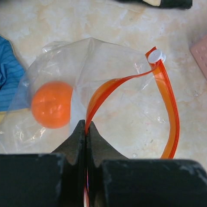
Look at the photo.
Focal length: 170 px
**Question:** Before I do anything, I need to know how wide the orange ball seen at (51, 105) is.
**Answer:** It's about 6.9 cm across.

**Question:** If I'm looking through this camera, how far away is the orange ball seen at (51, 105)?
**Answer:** Somewhere near 28.3 cm.

